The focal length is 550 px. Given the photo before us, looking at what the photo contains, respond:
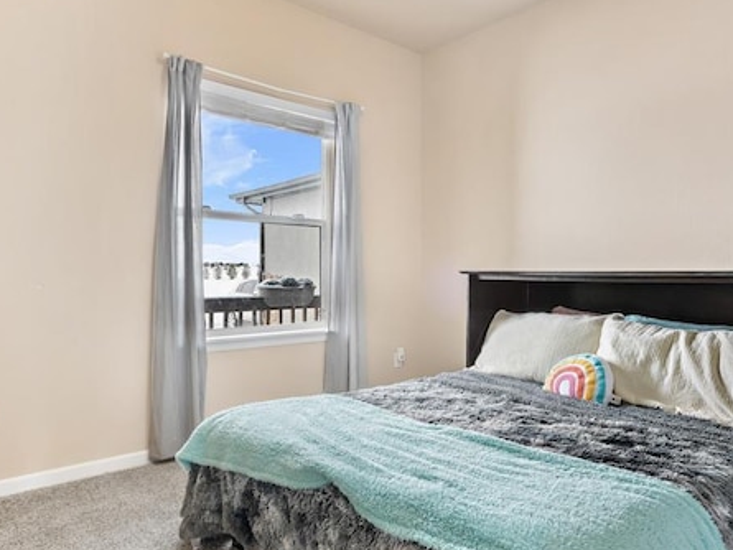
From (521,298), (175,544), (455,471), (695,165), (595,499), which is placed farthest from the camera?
(521,298)

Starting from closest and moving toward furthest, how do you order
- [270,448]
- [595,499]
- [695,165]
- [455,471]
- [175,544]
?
1. [595,499]
2. [455,471]
3. [270,448]
4. [175,544]
5. [695,165]

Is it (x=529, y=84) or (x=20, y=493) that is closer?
(x=20, y=493)

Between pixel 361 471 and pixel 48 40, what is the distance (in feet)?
8.19

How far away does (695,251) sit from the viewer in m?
2.50

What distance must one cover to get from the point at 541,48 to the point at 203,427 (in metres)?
2.81

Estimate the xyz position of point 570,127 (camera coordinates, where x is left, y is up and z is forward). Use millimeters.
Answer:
(-1195, 860, 3083)

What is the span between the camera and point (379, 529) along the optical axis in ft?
4.25

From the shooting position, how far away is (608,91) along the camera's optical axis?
9.47 feet

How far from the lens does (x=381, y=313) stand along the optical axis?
390 cm

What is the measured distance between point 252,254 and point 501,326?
158cm

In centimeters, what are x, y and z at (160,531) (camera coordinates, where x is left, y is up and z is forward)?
(78, -98, 220)

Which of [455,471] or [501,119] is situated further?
[501,119]

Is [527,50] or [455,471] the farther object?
[527,50]

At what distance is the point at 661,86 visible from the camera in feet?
8.70

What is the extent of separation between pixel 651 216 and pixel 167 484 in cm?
272

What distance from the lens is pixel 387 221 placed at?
3.92 meters

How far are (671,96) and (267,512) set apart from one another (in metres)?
2.61

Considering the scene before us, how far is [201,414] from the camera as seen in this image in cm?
304

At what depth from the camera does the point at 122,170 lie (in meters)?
2.91

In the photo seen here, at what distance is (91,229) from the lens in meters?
2.83

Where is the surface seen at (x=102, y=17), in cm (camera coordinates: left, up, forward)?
(127, 126, 284)

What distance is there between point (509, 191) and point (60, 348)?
2.60m
